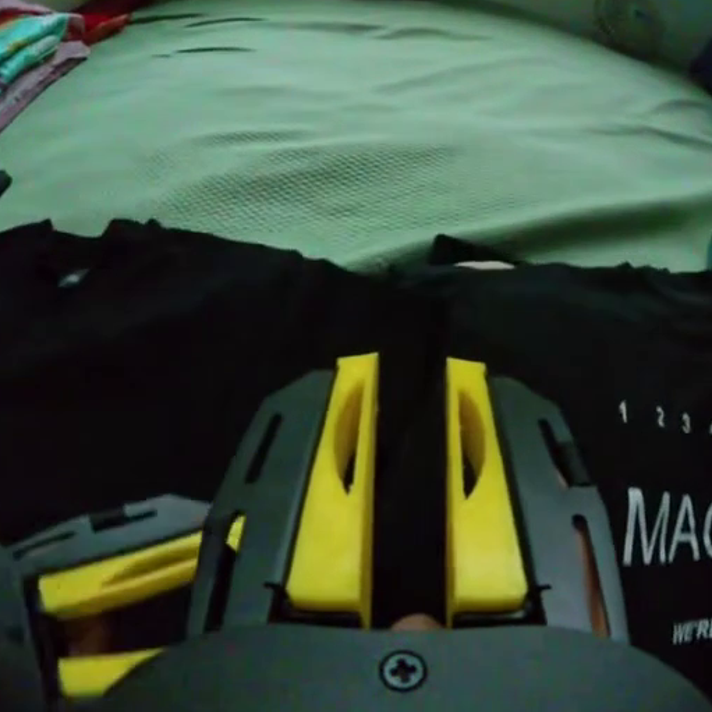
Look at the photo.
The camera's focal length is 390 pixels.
Is the surface at [425, 310] at less than 40 cm from the camera?
A: No
B: Yes
Answer: B
Is the surface at [311, 307] at less than 20 cm from the camera?
A: No
B: Yes
Answer: A
Is the surface at [85, 374] at less than 20 cm from the camera?
A: Yes
B: No
Answer: B
